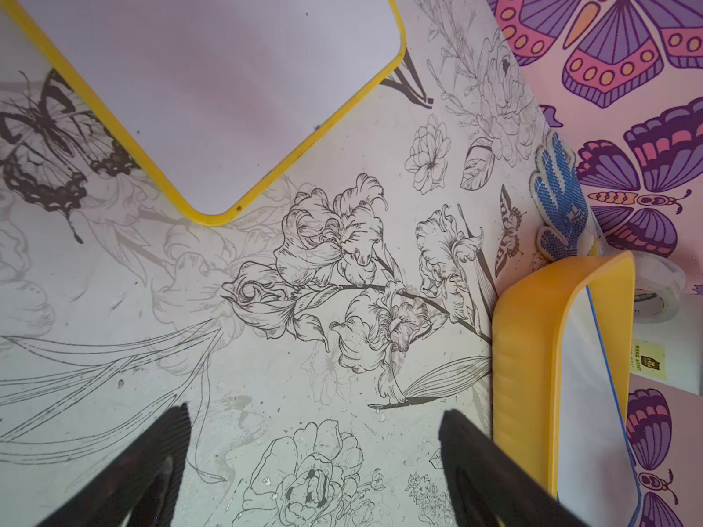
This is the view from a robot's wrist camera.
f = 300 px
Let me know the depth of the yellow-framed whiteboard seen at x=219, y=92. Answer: Its depth is about 15.6 cm.
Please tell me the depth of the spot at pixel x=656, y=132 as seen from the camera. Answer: 39.8 cm.
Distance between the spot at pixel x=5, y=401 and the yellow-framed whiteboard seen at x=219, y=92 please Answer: About 17.2 cm apart.
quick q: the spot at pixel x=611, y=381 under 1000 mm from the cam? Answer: Yes
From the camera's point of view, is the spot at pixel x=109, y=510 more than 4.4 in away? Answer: No
